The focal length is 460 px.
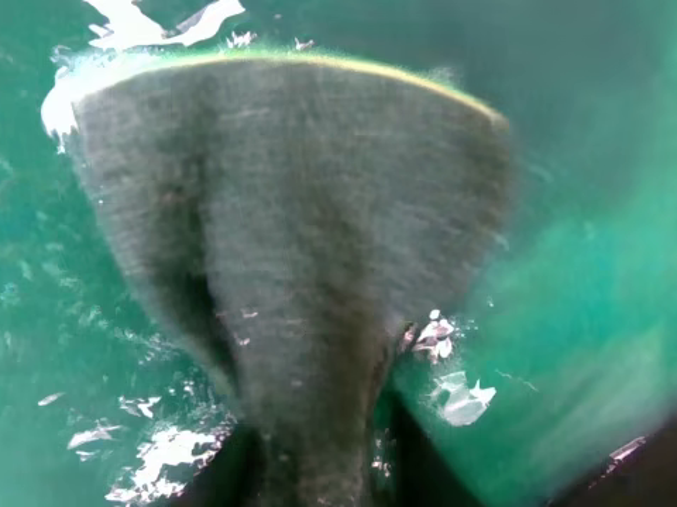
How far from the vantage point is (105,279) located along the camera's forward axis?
76 millimetres

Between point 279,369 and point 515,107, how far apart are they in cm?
6.4

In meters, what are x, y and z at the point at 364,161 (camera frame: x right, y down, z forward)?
(0.004, -0.016, 0.078)

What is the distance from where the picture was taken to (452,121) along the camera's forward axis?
0.079 metres

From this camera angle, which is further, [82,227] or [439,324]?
[439,324]

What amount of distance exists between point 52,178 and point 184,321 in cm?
3.1

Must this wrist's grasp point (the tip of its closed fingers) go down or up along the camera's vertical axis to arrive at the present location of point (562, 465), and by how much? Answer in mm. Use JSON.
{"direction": "down", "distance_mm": 21}

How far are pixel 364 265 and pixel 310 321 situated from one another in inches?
0.55

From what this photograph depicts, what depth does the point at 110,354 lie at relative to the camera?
0.081 meters

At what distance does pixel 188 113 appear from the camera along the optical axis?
0.233 feet

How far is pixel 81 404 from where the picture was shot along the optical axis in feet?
0.274

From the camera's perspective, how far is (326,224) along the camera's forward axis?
8.0 cm

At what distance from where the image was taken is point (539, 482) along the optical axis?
11.8cm

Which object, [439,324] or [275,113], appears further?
[439,324]

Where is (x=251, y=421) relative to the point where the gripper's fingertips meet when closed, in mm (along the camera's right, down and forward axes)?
(-12, -5, -16)

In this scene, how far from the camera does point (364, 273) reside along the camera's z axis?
0.084 metres

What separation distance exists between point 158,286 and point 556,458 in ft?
0.349

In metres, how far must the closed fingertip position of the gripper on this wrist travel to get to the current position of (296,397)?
0.014

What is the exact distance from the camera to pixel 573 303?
101 millimetres

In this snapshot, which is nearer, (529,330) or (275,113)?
(275,113)

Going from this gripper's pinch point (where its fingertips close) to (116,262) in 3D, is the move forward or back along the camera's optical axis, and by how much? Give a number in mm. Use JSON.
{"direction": "back", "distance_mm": 20}

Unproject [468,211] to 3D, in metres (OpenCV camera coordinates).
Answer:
(0.024, -0.008, 0.086)

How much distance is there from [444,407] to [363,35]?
3.11 inches

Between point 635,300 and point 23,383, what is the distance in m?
0.127

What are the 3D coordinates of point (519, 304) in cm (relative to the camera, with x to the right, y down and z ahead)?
(3.9, 1.1, 9.8)
